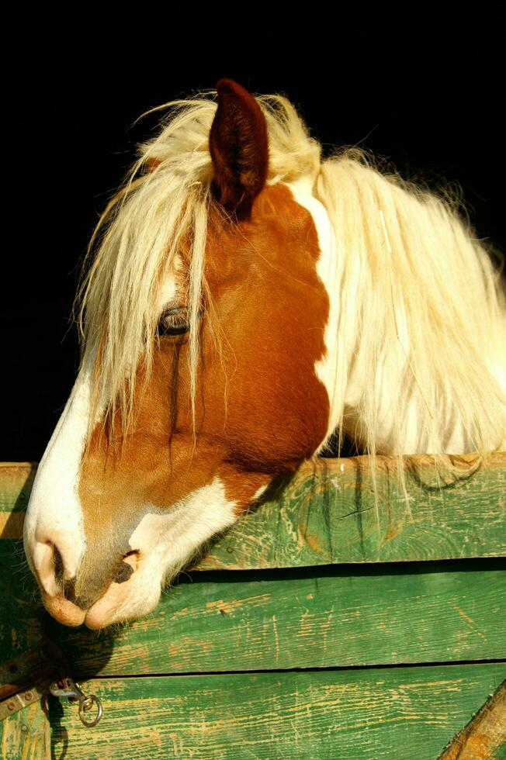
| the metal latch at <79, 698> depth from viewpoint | 94.6 centimetres |
